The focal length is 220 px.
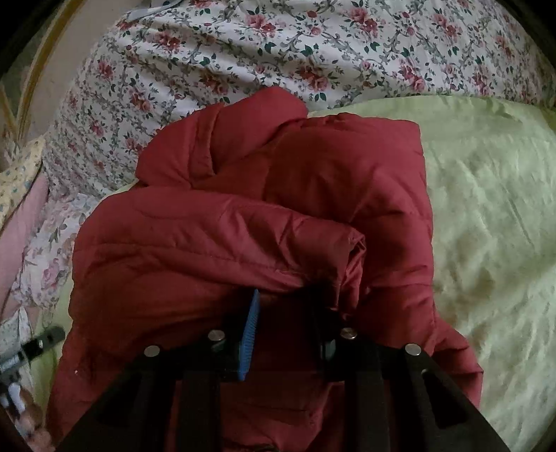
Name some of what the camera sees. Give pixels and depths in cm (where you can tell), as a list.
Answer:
- pale green sheet (488, 208)
- rose-print floral bedcover (276, 48)
- red quilted jacket (241, 235): 11.8 cm

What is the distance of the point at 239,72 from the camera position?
252mm

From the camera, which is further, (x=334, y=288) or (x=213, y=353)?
(x=334, y=288)

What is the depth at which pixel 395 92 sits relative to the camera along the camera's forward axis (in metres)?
0.235

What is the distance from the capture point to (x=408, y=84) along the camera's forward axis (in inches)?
8.60

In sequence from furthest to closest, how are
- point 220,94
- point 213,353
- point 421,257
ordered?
point 220,94 → point 421,257 → point 213,353

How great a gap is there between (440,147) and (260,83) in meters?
0.247

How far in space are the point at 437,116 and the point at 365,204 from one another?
22.4 cm

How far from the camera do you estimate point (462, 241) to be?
116mm

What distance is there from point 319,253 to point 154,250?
0.105m

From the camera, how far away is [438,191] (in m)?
0.148

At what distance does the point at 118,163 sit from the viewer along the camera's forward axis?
378 millimetres

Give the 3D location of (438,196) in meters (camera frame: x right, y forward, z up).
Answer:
(0.135, 0.146, 0.027)

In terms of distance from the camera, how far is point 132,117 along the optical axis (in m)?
0.302

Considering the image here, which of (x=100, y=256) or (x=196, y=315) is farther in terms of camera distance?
(x=100, y=256)

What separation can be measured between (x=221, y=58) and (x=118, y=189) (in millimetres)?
402

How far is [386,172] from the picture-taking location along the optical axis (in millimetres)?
110

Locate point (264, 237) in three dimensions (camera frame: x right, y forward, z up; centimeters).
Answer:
(-0.7, 11.5, -0.6)
